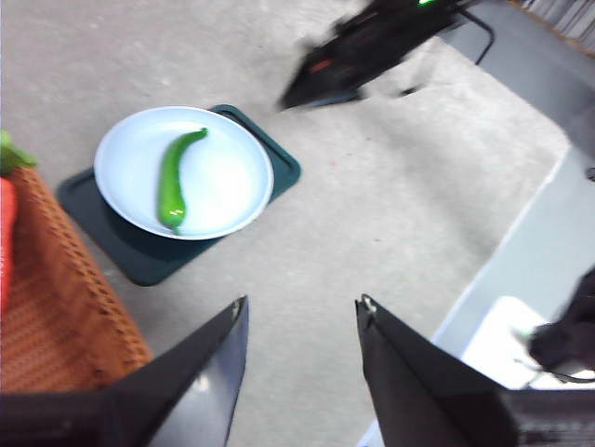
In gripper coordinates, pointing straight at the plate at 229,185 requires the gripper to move down.
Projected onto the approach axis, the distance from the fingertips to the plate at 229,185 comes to 408 millimeters.
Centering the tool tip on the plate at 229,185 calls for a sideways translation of 96 millimeters left.
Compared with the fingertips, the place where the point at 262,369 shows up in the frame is lower.
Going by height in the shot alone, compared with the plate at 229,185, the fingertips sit lower.
